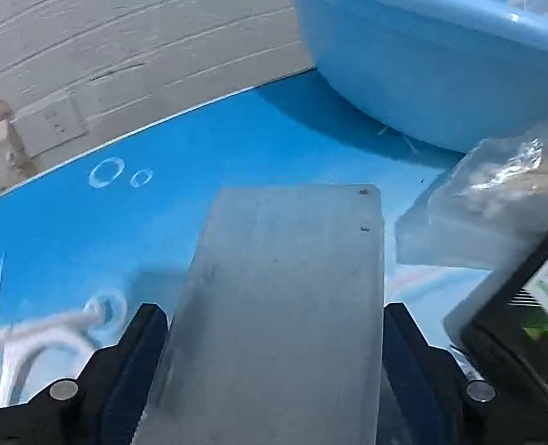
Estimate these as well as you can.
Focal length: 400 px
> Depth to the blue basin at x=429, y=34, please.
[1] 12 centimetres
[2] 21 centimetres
1
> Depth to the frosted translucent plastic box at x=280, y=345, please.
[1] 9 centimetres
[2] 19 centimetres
1
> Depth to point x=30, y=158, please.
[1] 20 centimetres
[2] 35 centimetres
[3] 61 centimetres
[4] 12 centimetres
3
